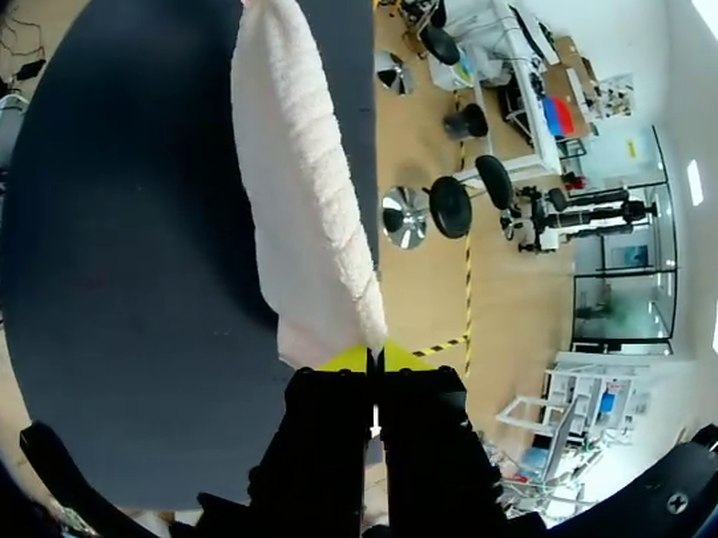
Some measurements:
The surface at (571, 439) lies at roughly 2.29 metres from the camera.
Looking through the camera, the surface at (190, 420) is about 0.32 metres away.
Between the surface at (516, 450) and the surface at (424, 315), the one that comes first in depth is the surface at (424, 315).
